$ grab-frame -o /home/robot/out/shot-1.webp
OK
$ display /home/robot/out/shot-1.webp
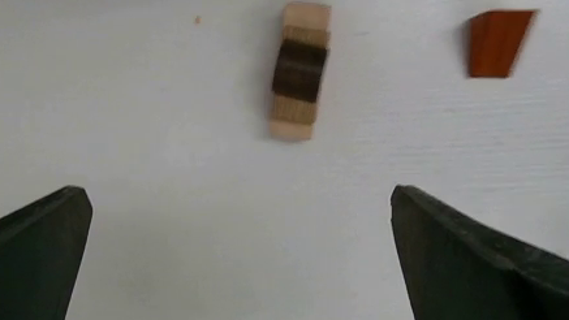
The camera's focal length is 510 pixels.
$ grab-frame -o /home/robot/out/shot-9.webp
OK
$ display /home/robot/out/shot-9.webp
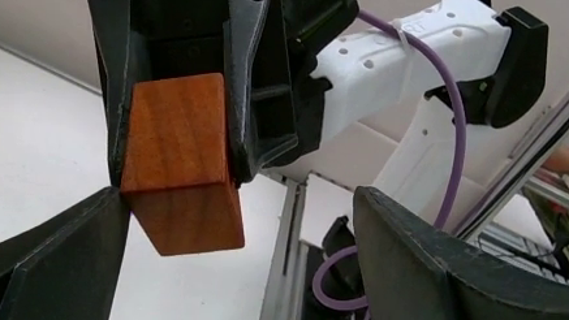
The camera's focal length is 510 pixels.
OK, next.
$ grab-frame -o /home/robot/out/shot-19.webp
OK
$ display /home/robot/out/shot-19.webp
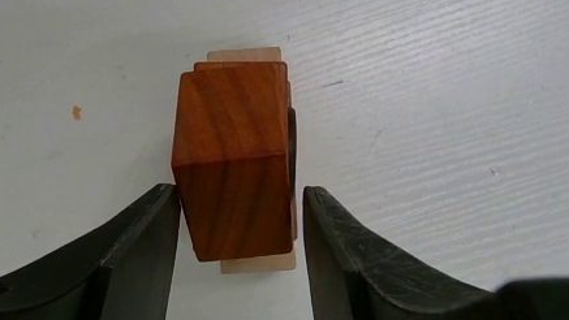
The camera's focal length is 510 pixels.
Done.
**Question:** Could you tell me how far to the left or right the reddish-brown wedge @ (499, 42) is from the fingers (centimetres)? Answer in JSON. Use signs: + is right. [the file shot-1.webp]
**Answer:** {"right_cm": 17.1}

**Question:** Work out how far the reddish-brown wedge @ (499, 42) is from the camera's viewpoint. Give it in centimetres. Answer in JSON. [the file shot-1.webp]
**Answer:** {"value_cm": 34.6}

